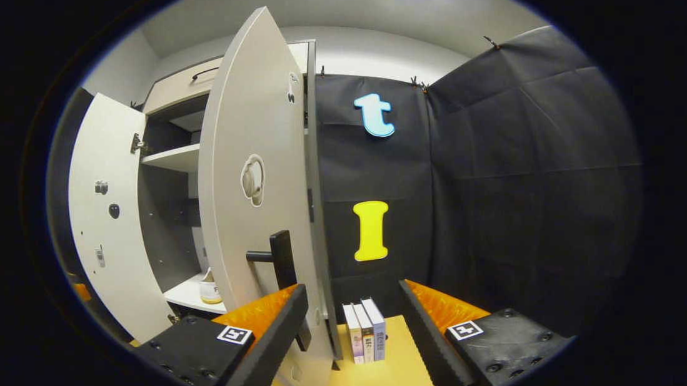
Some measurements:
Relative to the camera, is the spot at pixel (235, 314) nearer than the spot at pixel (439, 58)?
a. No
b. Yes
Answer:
b
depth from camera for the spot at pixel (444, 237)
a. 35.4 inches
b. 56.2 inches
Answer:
a
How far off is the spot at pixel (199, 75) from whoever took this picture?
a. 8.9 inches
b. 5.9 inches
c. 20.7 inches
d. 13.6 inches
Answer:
d
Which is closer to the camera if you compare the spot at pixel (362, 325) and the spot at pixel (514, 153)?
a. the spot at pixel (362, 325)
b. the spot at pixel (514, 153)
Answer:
a
